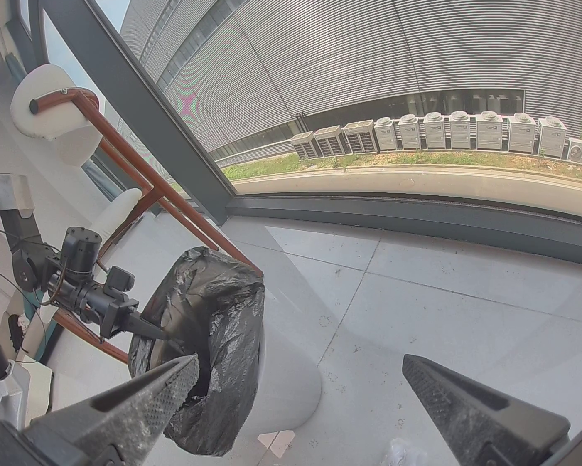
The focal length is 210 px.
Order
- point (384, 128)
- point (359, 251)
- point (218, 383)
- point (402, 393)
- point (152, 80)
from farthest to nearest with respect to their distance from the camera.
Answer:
point (152, 80), point (359, 251), point (384, 128), point (402, 393), point (218, 383)

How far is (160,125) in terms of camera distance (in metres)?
0.785

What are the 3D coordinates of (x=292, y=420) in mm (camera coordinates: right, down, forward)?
(-1, 309, 281)

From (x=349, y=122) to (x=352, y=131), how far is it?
0.076ft

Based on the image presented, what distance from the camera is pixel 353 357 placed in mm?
378

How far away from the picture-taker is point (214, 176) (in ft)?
3.214

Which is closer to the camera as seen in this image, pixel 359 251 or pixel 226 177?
pixel 359 251

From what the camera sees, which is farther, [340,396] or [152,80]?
[152,80]

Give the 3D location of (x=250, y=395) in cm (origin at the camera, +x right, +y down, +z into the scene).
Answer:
(-4.7, 17.6, 19.6)

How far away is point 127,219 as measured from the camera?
0.451 meters

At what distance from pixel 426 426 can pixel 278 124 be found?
2.581 ft

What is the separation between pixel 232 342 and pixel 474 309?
0.434 m

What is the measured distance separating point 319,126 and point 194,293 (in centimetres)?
49.8

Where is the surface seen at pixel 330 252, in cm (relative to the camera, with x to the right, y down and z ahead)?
(11.1, 5.5, 60.8)

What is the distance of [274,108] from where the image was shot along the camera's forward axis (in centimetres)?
57.8

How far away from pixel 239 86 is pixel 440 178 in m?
0.601

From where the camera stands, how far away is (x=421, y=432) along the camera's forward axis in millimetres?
225

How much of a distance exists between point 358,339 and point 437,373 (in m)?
0.387

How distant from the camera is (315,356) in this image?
41.7 cm

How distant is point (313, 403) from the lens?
318mm

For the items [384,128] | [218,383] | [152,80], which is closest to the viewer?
[218,383]

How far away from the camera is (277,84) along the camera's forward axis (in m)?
0.510

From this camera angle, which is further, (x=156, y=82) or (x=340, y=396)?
(x=156, y=82)
